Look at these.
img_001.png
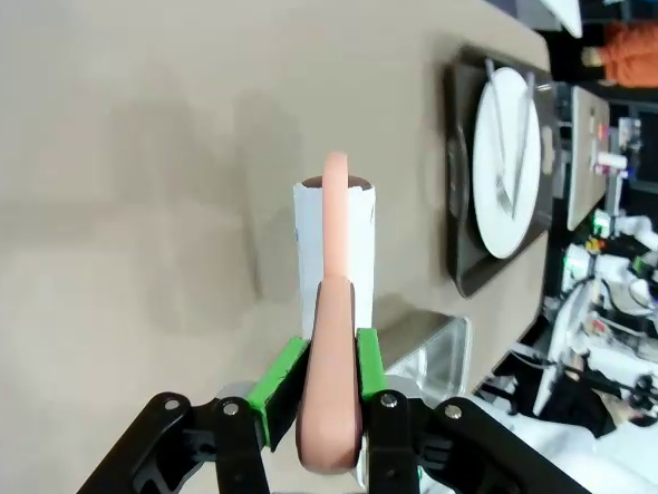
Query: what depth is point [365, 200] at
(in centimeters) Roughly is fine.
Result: 21 cm
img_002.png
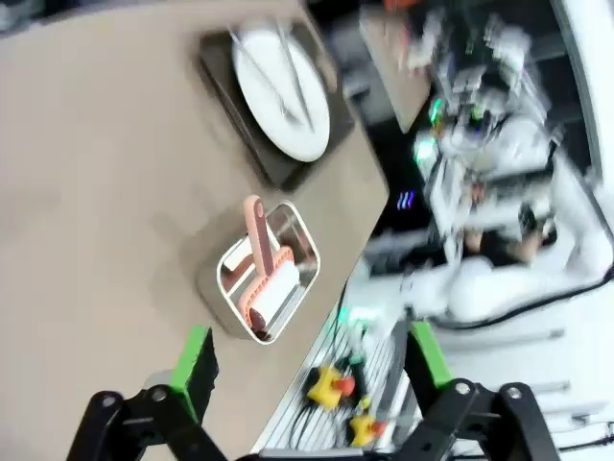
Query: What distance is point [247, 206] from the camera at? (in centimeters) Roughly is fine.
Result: 39 cm
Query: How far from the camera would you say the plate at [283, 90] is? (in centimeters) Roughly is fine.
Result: 61 cm
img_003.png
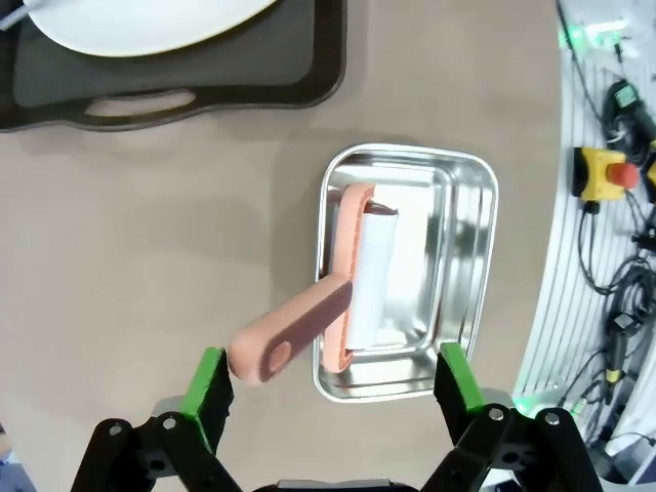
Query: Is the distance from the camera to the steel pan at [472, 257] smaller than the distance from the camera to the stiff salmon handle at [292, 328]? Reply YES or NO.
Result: NO
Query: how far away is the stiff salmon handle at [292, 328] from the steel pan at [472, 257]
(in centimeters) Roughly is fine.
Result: 16 cm
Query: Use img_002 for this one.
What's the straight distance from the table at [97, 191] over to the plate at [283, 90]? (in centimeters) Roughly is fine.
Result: 40 cm
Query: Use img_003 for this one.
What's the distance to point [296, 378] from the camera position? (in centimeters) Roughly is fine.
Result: 32 cm
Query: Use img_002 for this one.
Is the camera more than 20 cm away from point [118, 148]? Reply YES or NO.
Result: YES
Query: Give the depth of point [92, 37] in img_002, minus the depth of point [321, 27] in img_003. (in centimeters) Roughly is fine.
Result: 9 cm
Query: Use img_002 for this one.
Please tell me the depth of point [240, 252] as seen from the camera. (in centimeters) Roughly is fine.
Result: 44 cm
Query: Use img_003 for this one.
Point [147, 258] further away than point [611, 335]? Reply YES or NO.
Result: NO
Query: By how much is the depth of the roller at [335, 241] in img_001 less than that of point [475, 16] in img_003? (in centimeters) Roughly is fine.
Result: 9 cm
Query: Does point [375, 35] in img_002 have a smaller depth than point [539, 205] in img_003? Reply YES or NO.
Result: NO
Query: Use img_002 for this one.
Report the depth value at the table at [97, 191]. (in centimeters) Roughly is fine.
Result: 32 cm
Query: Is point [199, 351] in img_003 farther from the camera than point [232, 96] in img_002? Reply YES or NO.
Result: NO
